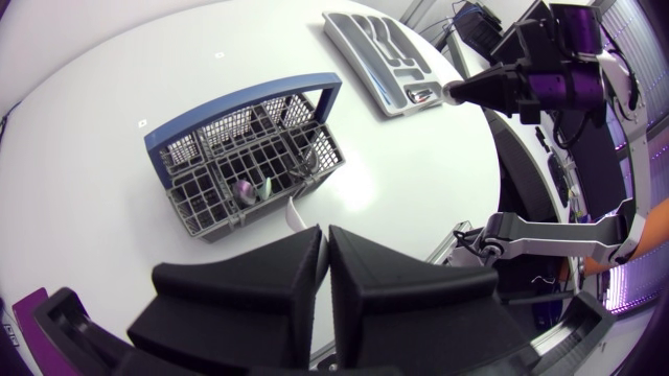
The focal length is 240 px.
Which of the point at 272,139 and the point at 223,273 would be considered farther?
the point at 272,139

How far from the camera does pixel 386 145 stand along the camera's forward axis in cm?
50.9

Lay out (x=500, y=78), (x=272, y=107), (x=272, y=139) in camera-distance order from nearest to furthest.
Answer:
(x=500, y=78), (x=272, y=139), (x=272, y=107)

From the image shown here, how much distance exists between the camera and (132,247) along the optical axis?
0.897ft

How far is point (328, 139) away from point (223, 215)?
171 mm

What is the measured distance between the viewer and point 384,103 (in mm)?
510

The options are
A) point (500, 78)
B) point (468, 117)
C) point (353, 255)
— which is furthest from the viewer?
point (468, 117)

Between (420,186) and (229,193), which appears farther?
(420,186)

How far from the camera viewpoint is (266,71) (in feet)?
1.585

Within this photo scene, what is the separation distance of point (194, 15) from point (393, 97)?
60.8 centimetres

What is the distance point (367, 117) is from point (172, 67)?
0.462 metres

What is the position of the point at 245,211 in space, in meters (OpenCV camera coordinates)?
(-0.087, 0.045, 0.248)

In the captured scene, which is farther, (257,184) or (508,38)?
(508,38)

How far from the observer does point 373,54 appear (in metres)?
0.578

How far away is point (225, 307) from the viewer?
38mm

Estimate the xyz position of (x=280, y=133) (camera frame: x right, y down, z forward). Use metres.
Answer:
(-0.057, -0.048, 0.299)

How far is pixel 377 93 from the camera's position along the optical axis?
1.684 ft

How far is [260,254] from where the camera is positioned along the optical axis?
65 millimetres

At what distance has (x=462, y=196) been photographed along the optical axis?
53.6 centimetres

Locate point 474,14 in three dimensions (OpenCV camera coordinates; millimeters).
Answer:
(815, -854, 889)

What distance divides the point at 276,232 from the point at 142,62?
0.500 meters

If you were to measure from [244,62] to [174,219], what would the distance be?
36.6cm

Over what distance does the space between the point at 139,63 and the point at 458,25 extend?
1492mm
